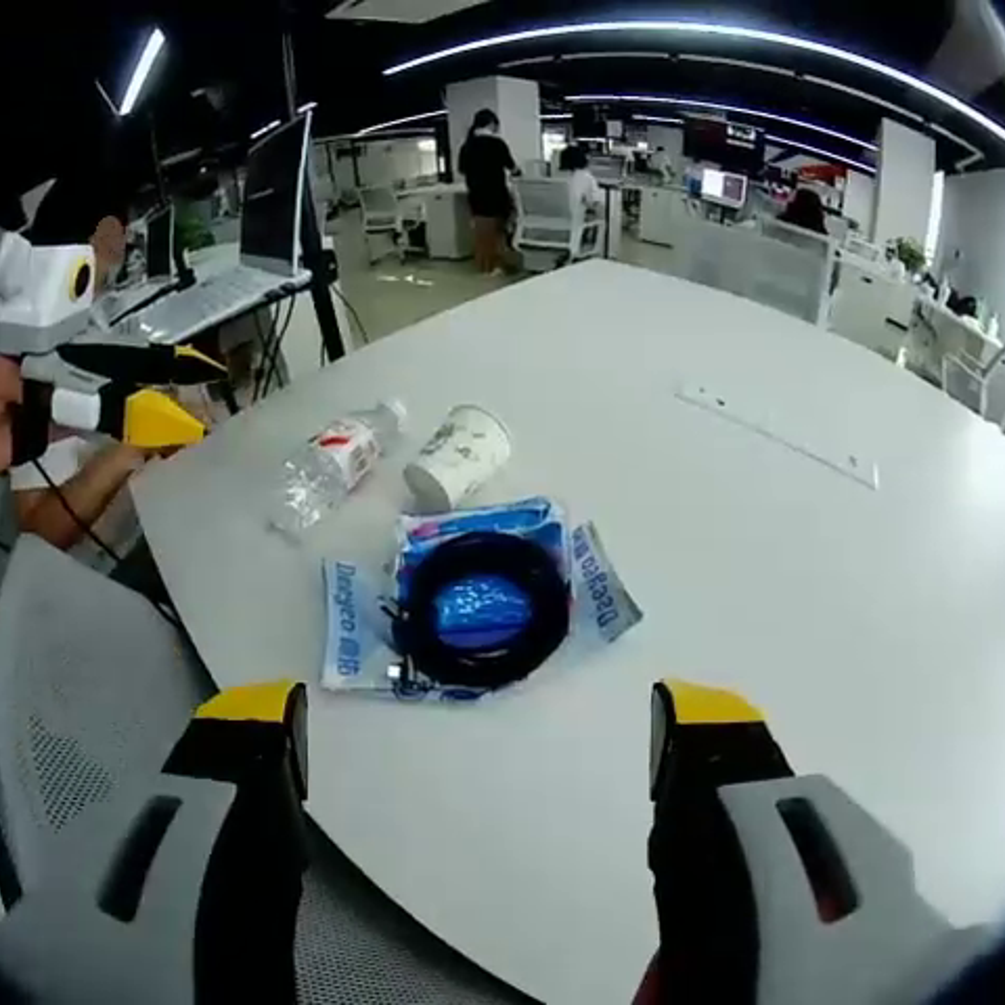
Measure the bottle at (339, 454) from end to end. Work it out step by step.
True size: about 16.9 cm
Endpoints: (273, 522), (394, 400)
Size in the image = sqrt((394 - 273)^2 + (522 - 400)^2) = 172 px
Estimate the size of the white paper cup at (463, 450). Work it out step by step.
True size: about 9.6 cm
Endpoints: (414, 499), (494, 420)
Size in the image = sqrt((494 - 414)^2 + (499 - 420)^2) = 112 px
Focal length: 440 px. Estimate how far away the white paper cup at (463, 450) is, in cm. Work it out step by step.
Depth = focal length * true size / size in the image = 440 * 9.6 / 112 = 37.7 cm
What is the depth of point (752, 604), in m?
0.28
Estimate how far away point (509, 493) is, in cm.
39.4
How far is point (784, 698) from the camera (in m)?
0.22
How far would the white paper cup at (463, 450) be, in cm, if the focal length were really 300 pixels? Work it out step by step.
Depth = focal length * true size / size in the image = 300 * 9.6 / 112 = 25.7 cm
